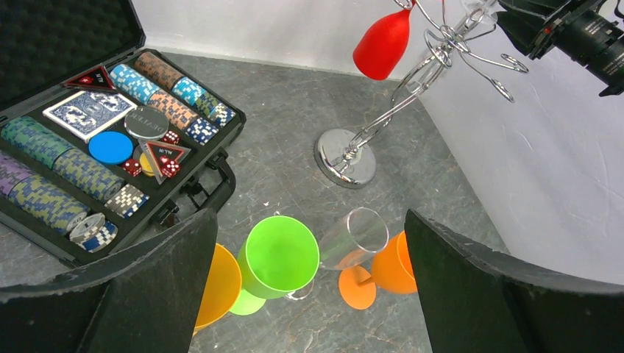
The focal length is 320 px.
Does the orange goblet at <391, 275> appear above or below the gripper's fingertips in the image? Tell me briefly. The orange goblet at <391, 275> appears below the gripper's fingertips in the image.
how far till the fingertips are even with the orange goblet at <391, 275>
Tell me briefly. Around 3.4 in forward.
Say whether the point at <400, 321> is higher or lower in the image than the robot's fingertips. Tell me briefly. In the image, the point at <400, 321> appears lower than the robot's fingertips.
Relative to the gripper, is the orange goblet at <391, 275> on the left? No
